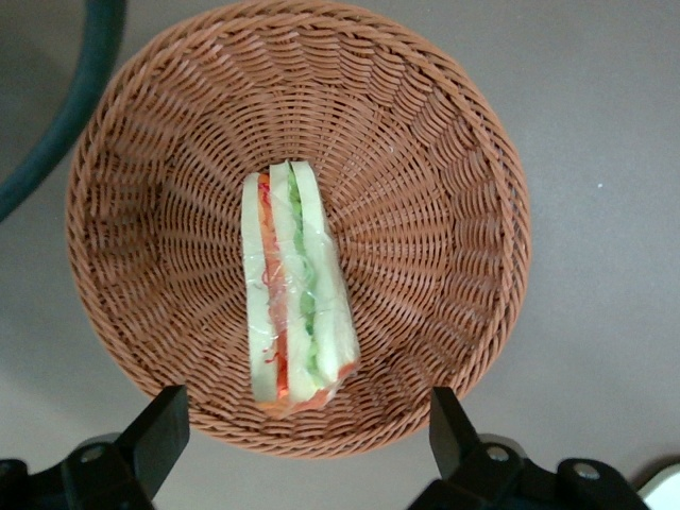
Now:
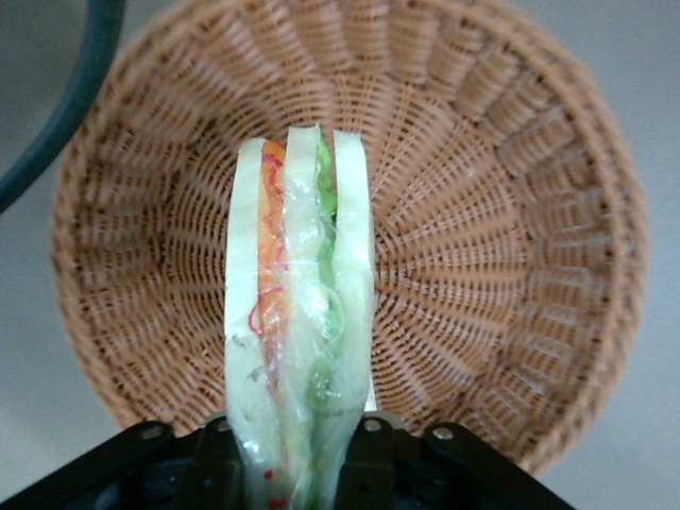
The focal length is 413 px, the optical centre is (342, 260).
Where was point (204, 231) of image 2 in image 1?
[188, 228]
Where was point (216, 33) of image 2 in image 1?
[170, 70]
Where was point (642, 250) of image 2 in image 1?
[521, 192]
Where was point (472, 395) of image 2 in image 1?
[425, 331]
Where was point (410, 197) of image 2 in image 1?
[345, 176]
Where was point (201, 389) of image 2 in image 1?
[205, 358]
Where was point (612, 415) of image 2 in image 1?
[546, 334]
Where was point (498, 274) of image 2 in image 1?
[428, 228]
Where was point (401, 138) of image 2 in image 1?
[331, 130]
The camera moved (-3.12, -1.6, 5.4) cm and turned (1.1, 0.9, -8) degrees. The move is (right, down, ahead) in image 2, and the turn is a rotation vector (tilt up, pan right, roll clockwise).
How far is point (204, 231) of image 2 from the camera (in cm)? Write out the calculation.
Same point in image 1: (188, 228)
Lens distortion: small
Without the rotation = (188, 228) rotated by (-1.1, -0.9, 8) degrees = (186, 214)
Shift in x = 186 − 204 = -18 px
Pixels from centre = 186 − 342 = -156 px
Depth = (focal length × move right − pixels from centre × move ahead) / shift = (413 × (-3.12) − (-156) × 5.4) / (-18) = (-1288.56 − (-842.4)) / (-18) = -446.16 / (-18) = 24.8 cm
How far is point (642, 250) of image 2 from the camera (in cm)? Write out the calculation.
Same point in image 1: (521, 192)
Lens distortion: small
Without the rotation = (521, 192) rotated by (-1.1, -0.9, 8) degrees = (520, 225)
Shift in x = 520 − 642 = -122 px
Pixels from centre = 520 − 342 = 178 px
Depth = (focal length × move right − pixels from centre × move ahead) / shift = (413 × (-3.12) − 178 × 5.4) / (-122) = (-1288.56 − 961.2) / (-122) = -2249.76 / (-122) = 18.4 cm
